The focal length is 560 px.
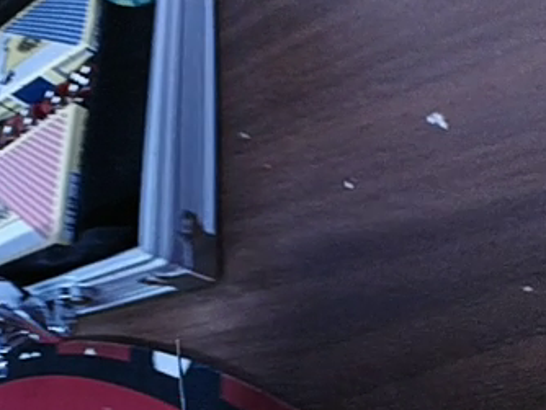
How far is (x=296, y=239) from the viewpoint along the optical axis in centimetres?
16.5

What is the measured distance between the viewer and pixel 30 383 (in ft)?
0.683

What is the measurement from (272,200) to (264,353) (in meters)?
0.048

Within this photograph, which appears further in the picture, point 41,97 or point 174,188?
point 41,97

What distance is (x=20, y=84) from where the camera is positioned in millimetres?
253

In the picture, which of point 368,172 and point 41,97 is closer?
point 368,172

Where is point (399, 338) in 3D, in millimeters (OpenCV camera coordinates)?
(33, 33, 136)

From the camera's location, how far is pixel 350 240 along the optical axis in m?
0.155

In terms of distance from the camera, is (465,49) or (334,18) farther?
(334,18)

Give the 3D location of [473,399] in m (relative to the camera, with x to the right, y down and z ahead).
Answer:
(0.048, 0.044, 0.120)

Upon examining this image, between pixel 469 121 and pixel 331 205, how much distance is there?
0.047 m

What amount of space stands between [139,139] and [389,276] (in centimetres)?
10.6

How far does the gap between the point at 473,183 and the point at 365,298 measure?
0.137 ft

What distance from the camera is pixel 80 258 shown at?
163mm

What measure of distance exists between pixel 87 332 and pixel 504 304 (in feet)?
0.502

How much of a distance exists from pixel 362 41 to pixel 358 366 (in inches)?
4.08

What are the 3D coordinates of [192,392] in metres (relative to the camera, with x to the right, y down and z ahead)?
(-0.024, 0.058, 0.162)

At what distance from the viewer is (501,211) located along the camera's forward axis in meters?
0.133

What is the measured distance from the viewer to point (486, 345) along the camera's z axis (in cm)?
12.4

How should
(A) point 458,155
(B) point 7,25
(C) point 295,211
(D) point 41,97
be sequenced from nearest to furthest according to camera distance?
(A) point 458,155
(C) point 295,211
(D) point 41,97
(B) point 7,25

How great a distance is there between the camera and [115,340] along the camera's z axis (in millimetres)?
193

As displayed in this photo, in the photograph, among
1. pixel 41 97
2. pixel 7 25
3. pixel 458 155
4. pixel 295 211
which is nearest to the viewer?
pixel 458 155

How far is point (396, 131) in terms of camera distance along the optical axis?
0.522ft
